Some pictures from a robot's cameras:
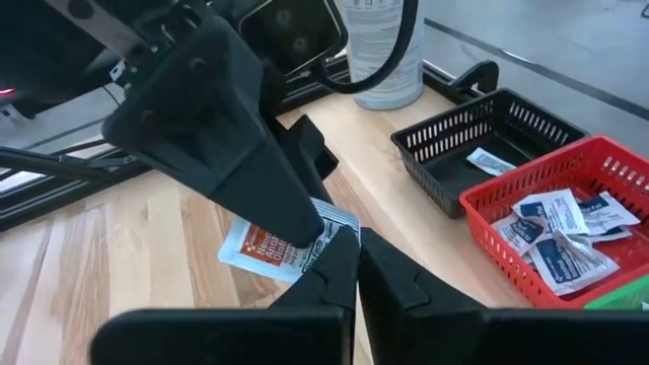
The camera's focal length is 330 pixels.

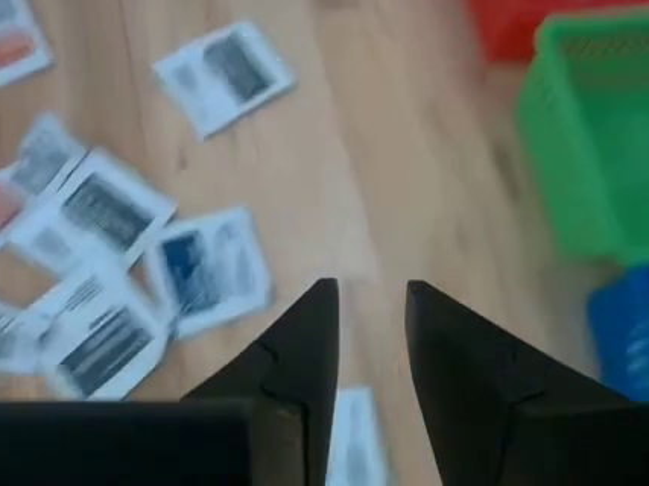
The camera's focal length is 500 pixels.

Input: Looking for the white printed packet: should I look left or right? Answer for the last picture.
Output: Left.
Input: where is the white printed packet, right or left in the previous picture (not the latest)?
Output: Right.
